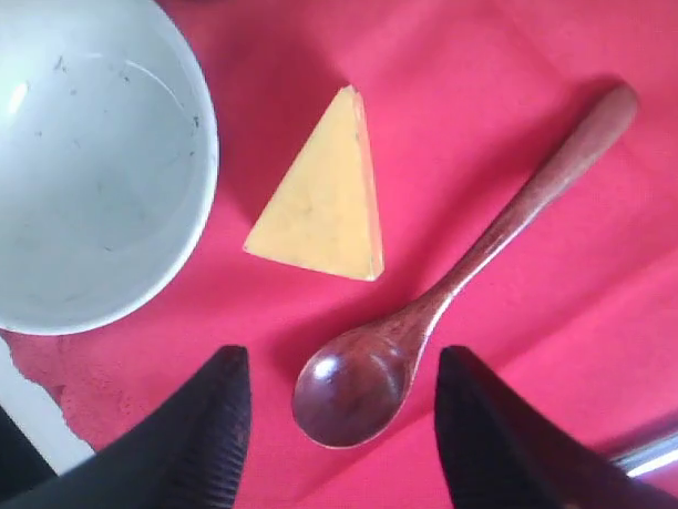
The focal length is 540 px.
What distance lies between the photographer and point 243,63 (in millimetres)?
219

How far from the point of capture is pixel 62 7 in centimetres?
21.3

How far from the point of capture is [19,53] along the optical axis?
0.224 m

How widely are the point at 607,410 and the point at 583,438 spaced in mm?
15

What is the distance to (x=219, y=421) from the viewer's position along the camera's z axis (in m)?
0.095

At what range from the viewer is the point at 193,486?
8.1 centimetres

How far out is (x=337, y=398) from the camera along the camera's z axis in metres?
0.222

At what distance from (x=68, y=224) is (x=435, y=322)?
16.0cm

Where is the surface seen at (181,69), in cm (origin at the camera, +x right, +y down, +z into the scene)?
(-6.0, -7.1, 20.7)

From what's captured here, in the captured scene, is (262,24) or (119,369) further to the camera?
(119,369)

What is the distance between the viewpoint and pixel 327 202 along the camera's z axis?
0.190 meters

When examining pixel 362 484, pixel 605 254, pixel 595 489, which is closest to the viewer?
pixel 595 489

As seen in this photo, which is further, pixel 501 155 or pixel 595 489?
pixel 501 155

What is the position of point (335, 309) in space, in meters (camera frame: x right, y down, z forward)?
(-0.002, 0.023, 0.229)

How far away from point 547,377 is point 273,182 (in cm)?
13.5

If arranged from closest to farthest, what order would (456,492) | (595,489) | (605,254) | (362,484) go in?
(595,489) < (456,492) < (605,254) < (362,484)

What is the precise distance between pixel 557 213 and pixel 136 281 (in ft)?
0.530

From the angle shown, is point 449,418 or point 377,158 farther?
point 377,158

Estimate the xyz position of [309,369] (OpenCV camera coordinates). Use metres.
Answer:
(-0.012, 0.047, 0.223)

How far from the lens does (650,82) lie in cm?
19.9

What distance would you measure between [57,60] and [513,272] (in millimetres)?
205

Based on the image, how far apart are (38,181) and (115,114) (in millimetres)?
46

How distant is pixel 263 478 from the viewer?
245mm
